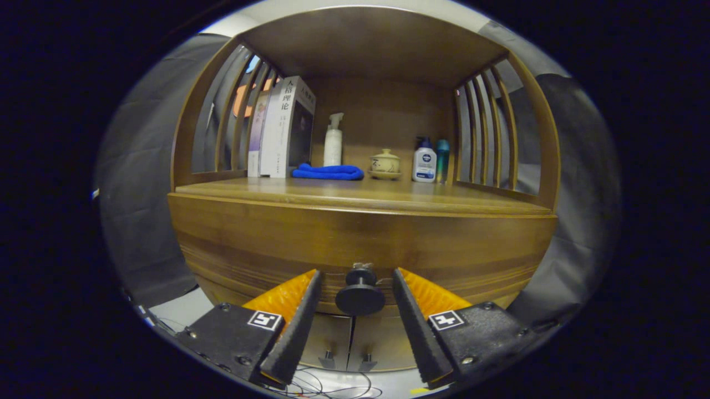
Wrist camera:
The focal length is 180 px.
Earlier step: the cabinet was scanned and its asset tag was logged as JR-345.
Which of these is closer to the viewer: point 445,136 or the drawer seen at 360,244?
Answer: drawer seen at 360,244
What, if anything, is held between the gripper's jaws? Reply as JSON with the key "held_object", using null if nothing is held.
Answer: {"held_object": null}
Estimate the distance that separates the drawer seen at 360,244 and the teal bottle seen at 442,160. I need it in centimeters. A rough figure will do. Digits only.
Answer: 43
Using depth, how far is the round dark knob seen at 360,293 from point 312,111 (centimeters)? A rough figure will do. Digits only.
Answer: 50
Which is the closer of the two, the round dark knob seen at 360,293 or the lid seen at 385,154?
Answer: round dark knob
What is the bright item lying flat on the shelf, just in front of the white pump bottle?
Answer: It is a folded blue cloth.
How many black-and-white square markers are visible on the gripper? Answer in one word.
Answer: Two
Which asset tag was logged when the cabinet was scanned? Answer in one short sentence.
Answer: The asset tag logged was JR-345.
